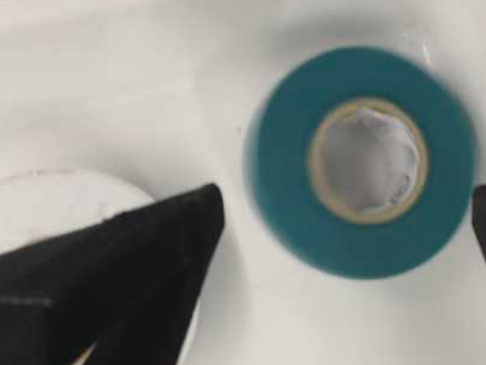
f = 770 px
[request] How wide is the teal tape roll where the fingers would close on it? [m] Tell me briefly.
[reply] My estimate is 0.070 m.
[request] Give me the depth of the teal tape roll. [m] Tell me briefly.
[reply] The camera is 0.257 m from the teal tape roll.
